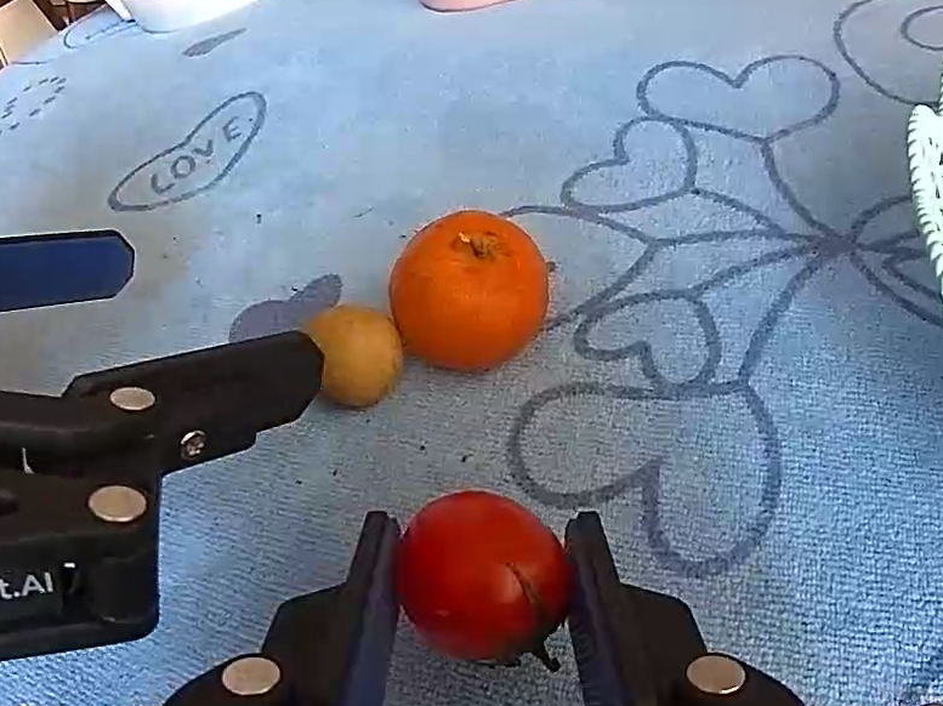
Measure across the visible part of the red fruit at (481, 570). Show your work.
True size ≈ 2.7 cm
Edge pixels: (481, 491), (481, 660)
Apparent size = 660 − 491 = 169 px
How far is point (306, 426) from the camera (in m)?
0.185
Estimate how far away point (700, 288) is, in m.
0.191
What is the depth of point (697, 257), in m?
0.199
